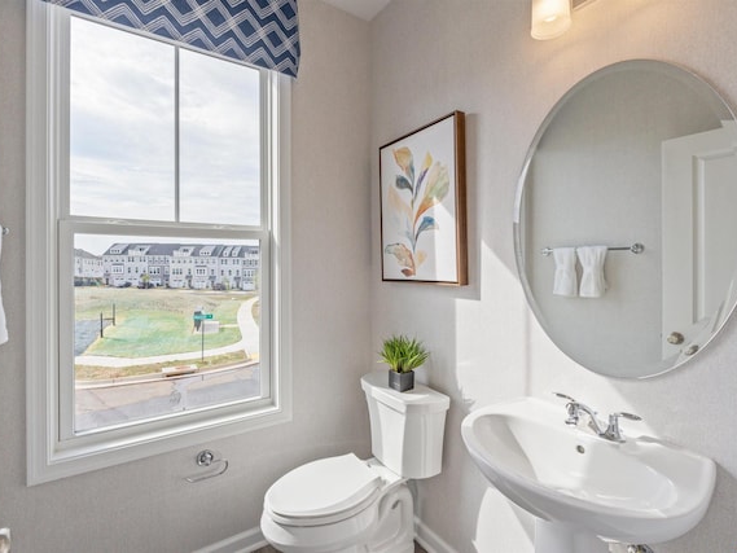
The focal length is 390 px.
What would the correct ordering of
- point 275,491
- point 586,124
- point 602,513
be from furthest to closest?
point 275,491, point 586,124, point 602,513

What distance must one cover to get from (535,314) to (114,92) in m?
1.82

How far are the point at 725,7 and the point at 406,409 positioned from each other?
150 centimetres

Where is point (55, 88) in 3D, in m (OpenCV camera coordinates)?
(-1.14, -0.68, 1.37)

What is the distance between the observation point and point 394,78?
1949 mm

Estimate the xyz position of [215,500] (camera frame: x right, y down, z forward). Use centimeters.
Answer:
(-67, 99, 167)

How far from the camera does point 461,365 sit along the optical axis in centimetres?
160

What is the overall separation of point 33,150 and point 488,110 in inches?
64.4

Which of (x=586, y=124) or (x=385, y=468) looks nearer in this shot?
(x=586, y=124)

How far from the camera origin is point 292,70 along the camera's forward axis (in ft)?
5.98

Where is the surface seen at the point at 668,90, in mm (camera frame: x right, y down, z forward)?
(780, -485, 1029)

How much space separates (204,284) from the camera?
1.73 meters

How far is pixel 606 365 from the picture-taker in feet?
3.75

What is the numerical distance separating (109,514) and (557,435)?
1.64 metres

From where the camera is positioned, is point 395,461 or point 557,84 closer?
point 557,84

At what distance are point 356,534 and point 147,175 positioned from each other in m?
1.64

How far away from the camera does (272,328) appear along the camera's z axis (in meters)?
1.88

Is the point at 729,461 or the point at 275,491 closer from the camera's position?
the point at 729,461

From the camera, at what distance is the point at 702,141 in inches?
38.7

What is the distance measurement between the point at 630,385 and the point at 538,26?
1074 mm

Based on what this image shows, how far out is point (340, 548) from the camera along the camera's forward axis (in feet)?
4.43

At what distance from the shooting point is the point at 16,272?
4.20ft

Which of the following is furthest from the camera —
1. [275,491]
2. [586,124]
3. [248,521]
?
[248,521]
